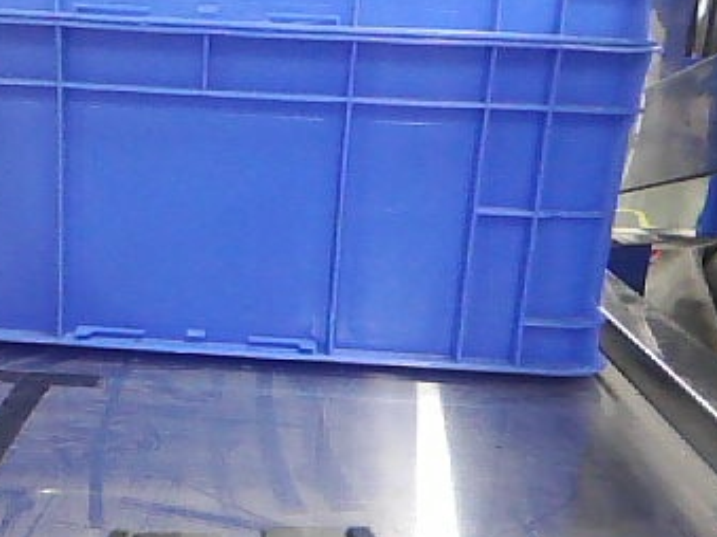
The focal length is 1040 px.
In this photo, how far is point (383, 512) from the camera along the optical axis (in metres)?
0.39

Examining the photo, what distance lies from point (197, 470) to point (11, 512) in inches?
3.10

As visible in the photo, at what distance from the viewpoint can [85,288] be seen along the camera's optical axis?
0.52 meters

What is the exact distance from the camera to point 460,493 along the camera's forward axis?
41.1 cm

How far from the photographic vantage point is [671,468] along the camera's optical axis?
0.45 meters

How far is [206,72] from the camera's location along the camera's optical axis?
506 mm

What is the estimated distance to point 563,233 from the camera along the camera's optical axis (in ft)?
1.77

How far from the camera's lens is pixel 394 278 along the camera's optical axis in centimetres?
53.4

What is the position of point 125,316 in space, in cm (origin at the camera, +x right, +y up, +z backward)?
(-12.0, -2.4, -52.8)

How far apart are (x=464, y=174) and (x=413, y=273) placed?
0.06 meters

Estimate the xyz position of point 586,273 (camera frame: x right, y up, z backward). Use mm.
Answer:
(114, -3, -545)

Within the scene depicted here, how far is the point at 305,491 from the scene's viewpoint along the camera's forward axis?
1.308ft

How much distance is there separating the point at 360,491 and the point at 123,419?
0.12 metres

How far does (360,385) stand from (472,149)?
12.9cm

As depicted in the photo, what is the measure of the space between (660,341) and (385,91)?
198 millimetres

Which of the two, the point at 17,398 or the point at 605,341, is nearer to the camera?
the point at 17,398

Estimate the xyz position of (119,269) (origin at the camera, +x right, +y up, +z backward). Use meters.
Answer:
(-0.122, 0.000, -0.523)

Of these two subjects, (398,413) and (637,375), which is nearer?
(398,413)

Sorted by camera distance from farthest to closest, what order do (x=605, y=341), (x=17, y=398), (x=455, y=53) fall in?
(x=605, y=341)
(x=455, y=53)
(x=17, y=398)

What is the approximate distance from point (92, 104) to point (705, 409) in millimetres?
315

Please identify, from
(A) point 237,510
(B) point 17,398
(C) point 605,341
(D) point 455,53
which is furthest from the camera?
(C) point 605,341

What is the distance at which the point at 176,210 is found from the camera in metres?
0.52
